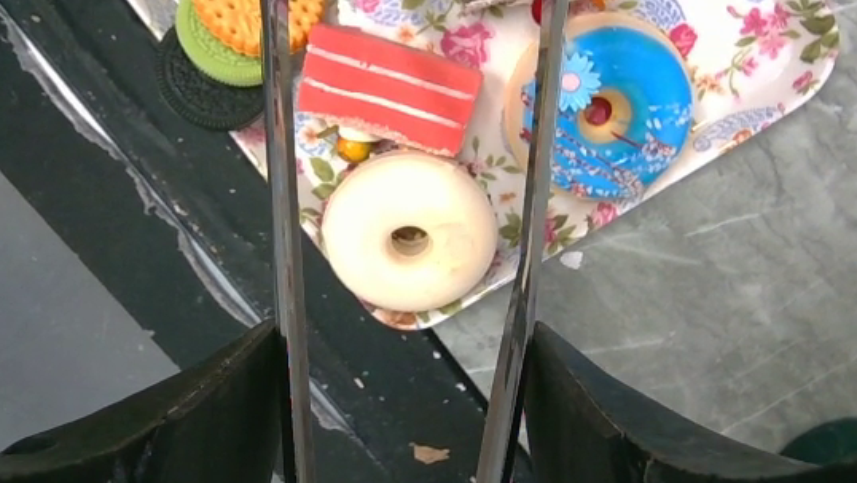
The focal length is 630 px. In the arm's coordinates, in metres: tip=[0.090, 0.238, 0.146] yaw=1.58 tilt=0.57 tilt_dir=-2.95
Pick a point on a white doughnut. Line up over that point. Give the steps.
White doughnut: at (399, 267)
Where the gripper would land: (444, 224)
Gap right in the picture ≈ -0.019 m
Gap up in the picture ≈ -0.019 m
Picture right, in the arm's axes = (cos(yaw), sin(yaw)) = (cos(1.58), sin(1.58)) = (-0.009, 1.000)
Picture up, in the arm's axes = (-sin(yaw), cos(yaw)) = (-1.000, -0.009)
Move = gap right * picture right + gap up * picture up = -0.019 * (-0.009, 1.000) + (-0.019) * (-1.000, -0.009) = (0.019, -0.019) m
New position = tip + move = (0.090, 0.238) + (0.019, -0.019) = (0.109, 0.219) m
Distance to move = sqrt(0.019^2 + (-0.019)^2) = 0.027 m
Already lined up (within 0.02 m)? 0.027 >= 0.02, so no
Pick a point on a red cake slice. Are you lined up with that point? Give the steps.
Red cake slice: at (387, 90)
Where the gripper would land: (444, 224)
Gap right in the picture ≈ -0.023 m
Gap up in the picture ≈ 0.049 m
Picture right, in the arm's axes = (cos(yaw), sin(yaw)) = (cos(1.58), sin(1.58)) = (-0.009, 1.000)
Picture up, in the arm's axes = (-sin(yaw), cos(yaw)) = (-1.000, -0.009)
Move = gap right * picture right + gap up * picture up = -0.023 * (-0.009, 1.000) + 0.049 * (-1.000, -0.009) = (-0.049, -0.023) m
New position = tip + move = (0.090, 0.238) + (-0.049, -0.023) = (0.041, 0.215) m
Distance to move = sqrt((-0.049)^2 + (-0.023)^2) = 0.054 m
Lined up (within 0.02 m)? 0.054 >= 0.02, so no
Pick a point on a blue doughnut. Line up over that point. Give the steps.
Blue doughnut: at (639, 67)
Where the gripper would land: (444, 224)
Gap right in the picture ≈ 0.068 m
Gap up in the picture ≈ 0.058 m
Picture right, in the arm's axes = (cos(yaw), sin(yaw)) = (cos(1.58), sin(1.58)) = (-0.009, 1.000)
Picture up, in the arm's axes = (-sin(yaw), cos(yaw)) = (-1.000, -0.009)
Move = gap right * picture right + gap up * picture up = 0.068 * (-0.009, 1.000) + 0.058 * (-1.000, -0.009) = (-0.059, 0.067) m
New position = tip + move = (0.090, 0.238) + (-0.059, 0.067) = (0.031, 0.305) m
Distance to move = sqrt((-0.059)^2 + 0.067^2) = 0.089 m
Already lined up (within 0.02 m)? 0.089 >= 0.02, so no
